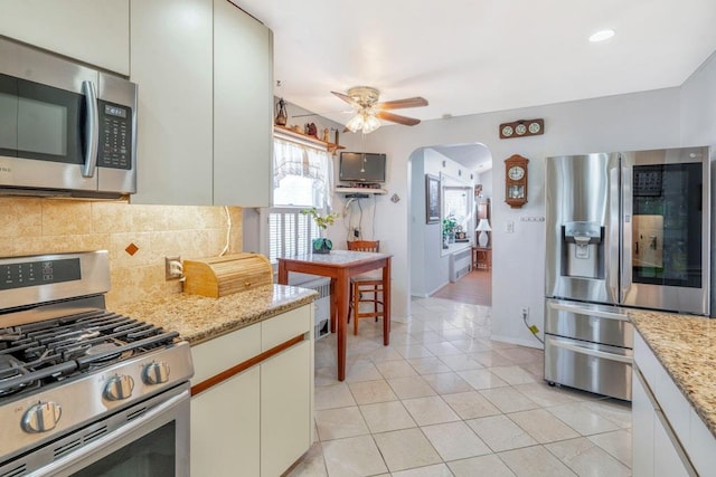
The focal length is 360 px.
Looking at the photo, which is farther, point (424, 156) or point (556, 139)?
point (424, 156)

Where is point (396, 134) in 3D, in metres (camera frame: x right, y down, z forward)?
(0.47, -1.26, 4.30)

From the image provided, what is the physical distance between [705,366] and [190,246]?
2.16 m

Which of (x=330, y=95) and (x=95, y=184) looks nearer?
(x=95, y=184)

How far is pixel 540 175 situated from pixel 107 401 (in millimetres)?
3717

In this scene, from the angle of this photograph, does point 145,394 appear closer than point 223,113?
Yes

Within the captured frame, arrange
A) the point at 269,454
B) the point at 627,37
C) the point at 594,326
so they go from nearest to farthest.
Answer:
1. the point at 269,454
2. the point at 627,37
3. the point at 594,326

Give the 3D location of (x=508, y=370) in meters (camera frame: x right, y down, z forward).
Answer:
(1.31, 1.15, 3.09)

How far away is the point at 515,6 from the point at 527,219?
2.23m

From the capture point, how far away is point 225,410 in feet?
4.57

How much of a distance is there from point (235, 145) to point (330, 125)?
2.46 meters

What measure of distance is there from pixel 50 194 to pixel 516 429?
8.67 ft

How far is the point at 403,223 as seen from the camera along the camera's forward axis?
4.33 metres

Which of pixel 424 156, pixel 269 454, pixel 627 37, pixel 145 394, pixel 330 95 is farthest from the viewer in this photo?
pixel 424 156

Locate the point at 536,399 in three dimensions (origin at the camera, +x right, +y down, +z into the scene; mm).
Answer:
(1310, 1183, 2611)

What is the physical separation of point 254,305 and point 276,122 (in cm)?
187

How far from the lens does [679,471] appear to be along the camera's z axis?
1018 millimetres

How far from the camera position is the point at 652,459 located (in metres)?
1.26

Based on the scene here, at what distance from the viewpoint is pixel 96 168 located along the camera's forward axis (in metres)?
1.20

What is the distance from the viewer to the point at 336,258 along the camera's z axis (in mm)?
3225

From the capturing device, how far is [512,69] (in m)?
2.65

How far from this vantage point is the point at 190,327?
4.26 feet

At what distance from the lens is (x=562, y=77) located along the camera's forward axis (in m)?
2.79
